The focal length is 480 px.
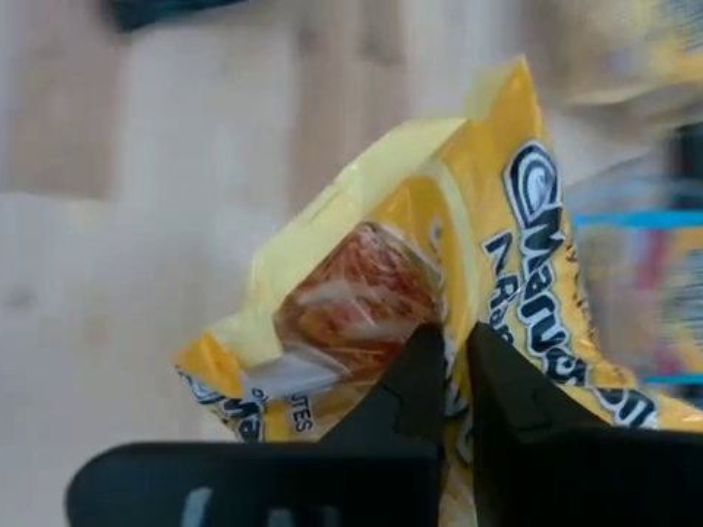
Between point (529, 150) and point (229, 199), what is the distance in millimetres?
198

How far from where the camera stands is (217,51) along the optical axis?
270 mm

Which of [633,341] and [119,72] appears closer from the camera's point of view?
[119,72]

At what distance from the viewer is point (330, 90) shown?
29.9cm

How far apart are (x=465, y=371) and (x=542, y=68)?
380 mm

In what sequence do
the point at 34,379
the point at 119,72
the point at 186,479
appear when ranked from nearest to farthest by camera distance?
the point at 186,479
the point at 34,379
the point at 119,72

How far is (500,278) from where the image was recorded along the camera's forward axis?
98 mm

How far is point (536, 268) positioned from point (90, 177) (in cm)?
21.9

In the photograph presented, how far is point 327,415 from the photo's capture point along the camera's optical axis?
109mm

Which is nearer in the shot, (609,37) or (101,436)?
(101,436)

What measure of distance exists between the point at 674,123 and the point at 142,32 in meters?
0.459

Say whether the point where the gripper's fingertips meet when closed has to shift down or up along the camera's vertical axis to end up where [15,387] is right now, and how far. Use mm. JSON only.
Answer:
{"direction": "down", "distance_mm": 34}

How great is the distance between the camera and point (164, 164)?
25.3cm

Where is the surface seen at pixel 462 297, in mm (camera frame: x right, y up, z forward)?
(22, -7, 91)

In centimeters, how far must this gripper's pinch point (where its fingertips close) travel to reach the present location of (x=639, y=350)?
30.6

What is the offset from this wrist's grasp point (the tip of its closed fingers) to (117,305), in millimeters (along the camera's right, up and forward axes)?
(-134, -1, 130)

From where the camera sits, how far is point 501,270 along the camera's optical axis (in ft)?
0.321

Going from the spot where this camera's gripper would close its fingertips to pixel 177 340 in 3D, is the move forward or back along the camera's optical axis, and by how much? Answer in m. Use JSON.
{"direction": "forward", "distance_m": 0.140}

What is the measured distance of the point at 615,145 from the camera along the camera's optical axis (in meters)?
0.424

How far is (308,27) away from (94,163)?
0.490ft

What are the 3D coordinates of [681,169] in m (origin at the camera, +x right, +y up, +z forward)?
(0.344, 0.099, 0.452)

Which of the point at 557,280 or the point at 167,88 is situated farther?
the point at 167,88

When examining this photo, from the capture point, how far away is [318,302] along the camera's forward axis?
0.106m

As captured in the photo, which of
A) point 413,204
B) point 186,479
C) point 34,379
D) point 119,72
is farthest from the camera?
point 119,72

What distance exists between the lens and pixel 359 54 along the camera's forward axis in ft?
1.019

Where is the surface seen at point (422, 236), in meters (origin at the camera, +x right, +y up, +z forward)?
(0.015, 0.006, 0.095)

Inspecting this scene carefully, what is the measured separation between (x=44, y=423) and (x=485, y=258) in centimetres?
21.7
